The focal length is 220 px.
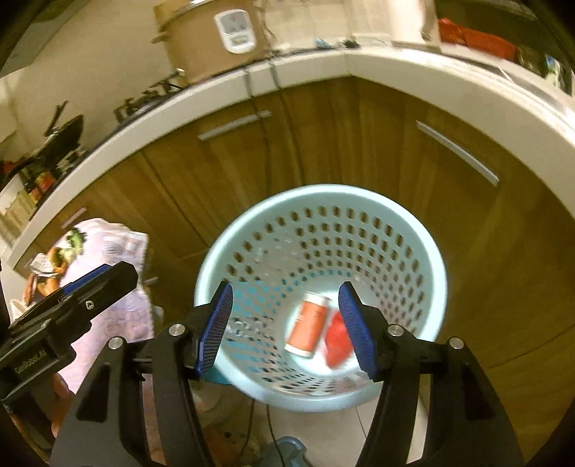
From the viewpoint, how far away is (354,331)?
88 mm

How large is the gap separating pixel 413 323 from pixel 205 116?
1.502 feet

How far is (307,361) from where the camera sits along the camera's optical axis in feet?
1.057

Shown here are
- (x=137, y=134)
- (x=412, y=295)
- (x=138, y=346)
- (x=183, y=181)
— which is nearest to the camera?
(x=138, y=346)

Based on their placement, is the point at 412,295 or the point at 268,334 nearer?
the point at 412,295

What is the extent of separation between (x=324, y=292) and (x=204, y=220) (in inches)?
13.30

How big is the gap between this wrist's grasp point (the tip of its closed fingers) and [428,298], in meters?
0.148

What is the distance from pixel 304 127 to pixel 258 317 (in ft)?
1.230

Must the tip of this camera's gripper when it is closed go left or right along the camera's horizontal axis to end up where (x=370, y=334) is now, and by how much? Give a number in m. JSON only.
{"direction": "right", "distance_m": 0.031}

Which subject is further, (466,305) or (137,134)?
(137,134)

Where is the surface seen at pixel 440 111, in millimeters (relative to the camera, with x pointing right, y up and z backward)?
(186, 149, -191)

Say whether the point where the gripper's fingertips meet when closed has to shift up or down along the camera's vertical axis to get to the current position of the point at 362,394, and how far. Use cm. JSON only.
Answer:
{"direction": "down", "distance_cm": 8.9}

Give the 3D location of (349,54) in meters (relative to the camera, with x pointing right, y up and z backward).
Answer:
(0.113, 0.324, -0.291)

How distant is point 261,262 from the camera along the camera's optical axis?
33.7 centimetres

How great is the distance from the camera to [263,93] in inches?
13.33

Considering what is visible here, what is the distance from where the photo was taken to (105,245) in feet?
0.920

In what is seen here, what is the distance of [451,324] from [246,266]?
0.375m

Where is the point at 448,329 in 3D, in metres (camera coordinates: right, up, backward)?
(0.302, -0.181, -0.303)

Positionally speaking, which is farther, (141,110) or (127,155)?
(141,110)

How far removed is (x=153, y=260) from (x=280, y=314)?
43.7 cm

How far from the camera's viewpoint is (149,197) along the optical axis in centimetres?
44.1

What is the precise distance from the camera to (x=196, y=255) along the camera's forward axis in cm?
60.9

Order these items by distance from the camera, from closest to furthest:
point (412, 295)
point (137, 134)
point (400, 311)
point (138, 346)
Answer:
point (138, 346) < point (412, 295) < point (400, 311) < point (137, 134)

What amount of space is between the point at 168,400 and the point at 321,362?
33.2 cm

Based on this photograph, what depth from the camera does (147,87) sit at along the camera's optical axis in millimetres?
646

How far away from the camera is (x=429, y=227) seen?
1.043ft

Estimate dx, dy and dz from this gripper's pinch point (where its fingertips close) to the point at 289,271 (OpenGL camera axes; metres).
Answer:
(0.002, -0.032, -0.261)
